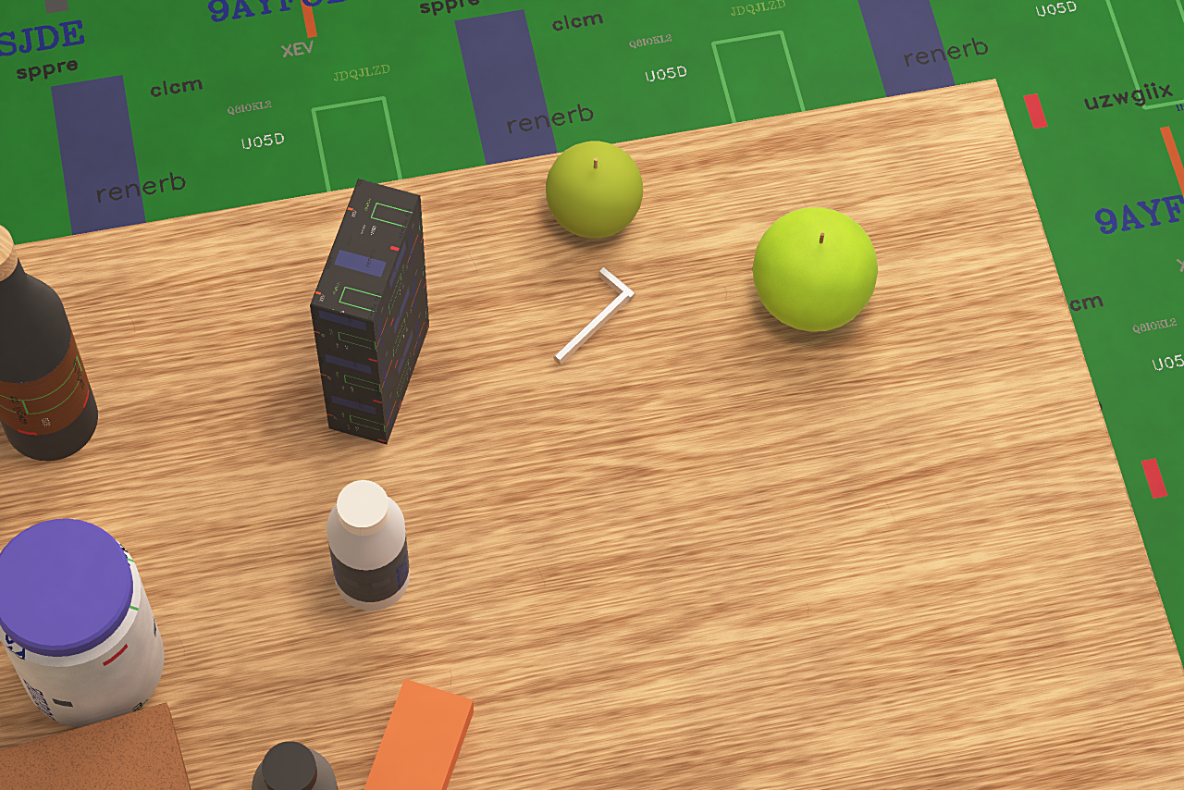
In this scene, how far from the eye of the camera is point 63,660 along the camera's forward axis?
152.1cm

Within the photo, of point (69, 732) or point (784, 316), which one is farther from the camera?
point (784, 316)

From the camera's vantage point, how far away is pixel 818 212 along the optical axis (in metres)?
1.72

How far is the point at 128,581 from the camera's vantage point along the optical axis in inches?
60.02

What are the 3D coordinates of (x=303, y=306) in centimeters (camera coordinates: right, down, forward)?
(-18.8, -5.8, 175.4)

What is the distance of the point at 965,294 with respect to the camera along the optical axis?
1.77 m

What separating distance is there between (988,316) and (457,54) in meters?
0.95

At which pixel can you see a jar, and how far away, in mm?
(78, 623), 1512 mm

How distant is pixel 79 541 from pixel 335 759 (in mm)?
214

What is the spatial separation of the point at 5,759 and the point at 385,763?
22.5 centimetres

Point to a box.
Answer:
(371, 311)

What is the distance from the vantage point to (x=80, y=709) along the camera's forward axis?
1.59 m

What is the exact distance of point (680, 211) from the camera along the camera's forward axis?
5.876ft

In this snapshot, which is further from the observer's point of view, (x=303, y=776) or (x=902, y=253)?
(x=902, y=253)

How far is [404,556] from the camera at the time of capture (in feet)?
5.34

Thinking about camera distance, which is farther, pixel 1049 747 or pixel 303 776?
pixel 1049 747

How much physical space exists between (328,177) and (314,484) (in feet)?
2.84

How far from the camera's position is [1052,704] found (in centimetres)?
165.0

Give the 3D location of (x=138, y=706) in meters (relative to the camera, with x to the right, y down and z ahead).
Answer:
(-0.274, 0.188, 1.624)
